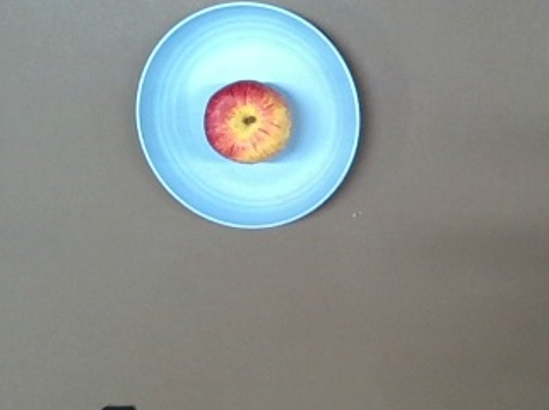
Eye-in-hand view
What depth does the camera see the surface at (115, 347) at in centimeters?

70.0

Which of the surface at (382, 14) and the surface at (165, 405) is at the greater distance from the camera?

surface at (165, 405)

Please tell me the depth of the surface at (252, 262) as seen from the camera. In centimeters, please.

64.9

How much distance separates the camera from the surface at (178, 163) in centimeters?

62.6

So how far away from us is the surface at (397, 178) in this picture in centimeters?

60.1

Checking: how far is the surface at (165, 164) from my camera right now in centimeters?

62.3

